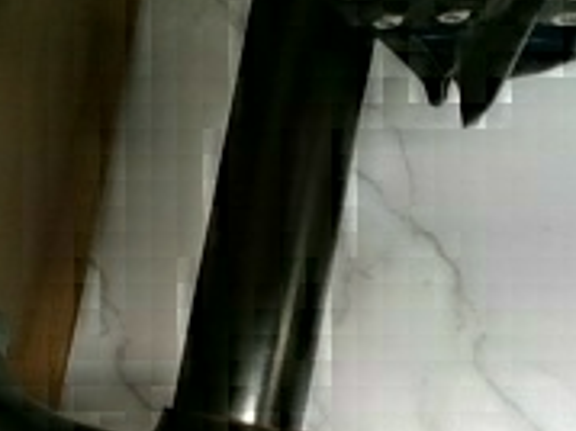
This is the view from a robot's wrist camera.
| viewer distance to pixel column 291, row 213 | 13 centimeters |
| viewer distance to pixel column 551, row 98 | 25 centimeters |
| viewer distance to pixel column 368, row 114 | 25 centimeters |
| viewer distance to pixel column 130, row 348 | 23 centimeters |
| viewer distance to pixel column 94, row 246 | 23 centimeters |
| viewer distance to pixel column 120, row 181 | 24 centimeters |
